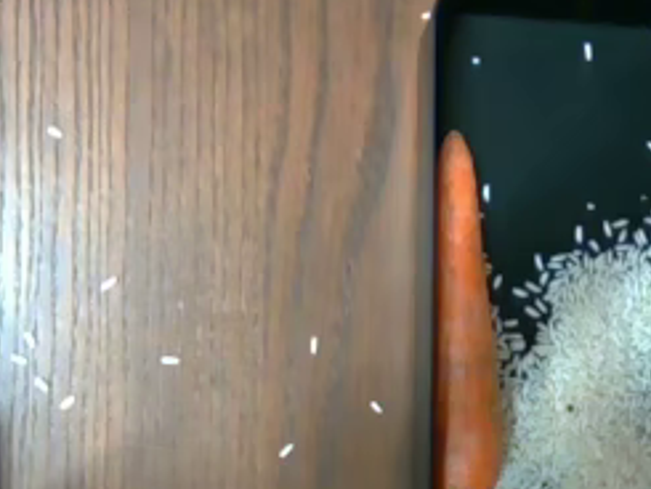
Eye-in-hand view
1. Is the spot at pixel (466, 11) less than 20 centimeters out from the lens? Write 1 for yes and 0 for no.
0
2. From this vantage point, how far off is the spot at pixel (639, 283) in centimeters? No need to be exact.
About 34 centimeters
3. Depth of the spot at pixel (282, 248) from the viewer in centimeters? No need to be exact.
About 32 centimeters
4. Distance of the spot at pixel (506, 81) from the lens in centimeters? No need to be exact.
About 33 centimeters
5. distance from camera to the spot at pixel (569, 399) in centimeters? No need to be exact.
About 34 centimeters
6. Need depth of the spot at pixel (341, 370) from the camera. Use centimeters. No need to be exact.
About 32 centimeters
7. What depth would a depth sensor at the camera report for the spot at pixel (609, 59) in centimeters? No need to be exact.
About 34 centimeters
